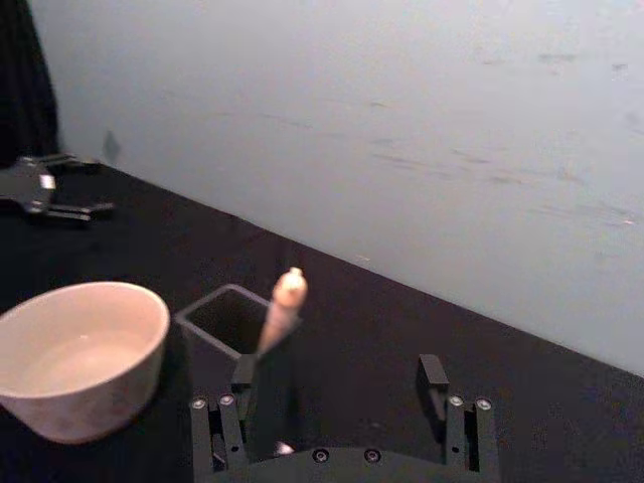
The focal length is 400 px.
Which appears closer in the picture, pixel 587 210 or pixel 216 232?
pixel 587 210

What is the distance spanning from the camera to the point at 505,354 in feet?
1.376

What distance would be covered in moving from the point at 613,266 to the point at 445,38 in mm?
284

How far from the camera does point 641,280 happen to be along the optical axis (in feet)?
1.250

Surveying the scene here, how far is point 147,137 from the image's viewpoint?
2.465 feet

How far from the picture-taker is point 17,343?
1.027 feet

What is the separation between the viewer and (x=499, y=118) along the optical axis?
1.313ft

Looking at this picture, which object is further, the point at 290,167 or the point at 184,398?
the point at 290,167

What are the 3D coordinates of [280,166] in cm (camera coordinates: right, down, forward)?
(-5.8, -11.2, 58.9)

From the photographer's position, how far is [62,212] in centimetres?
39.0

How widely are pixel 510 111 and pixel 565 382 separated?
10.86 inches

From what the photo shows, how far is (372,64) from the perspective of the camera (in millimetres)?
455

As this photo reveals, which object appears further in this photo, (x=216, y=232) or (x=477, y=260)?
(x=216, y=232)

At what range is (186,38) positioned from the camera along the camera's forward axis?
0.606 meters

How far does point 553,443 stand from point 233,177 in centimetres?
54.4

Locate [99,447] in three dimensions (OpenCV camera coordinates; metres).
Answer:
(-0.168, 0.156, 0.299)

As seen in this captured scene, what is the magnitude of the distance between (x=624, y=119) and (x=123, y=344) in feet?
1.624

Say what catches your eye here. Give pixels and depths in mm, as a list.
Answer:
- holder [226,317]: 284 mm
- cup [82,352]: 354 mm
- spoon handle [283,303]: 231 mm
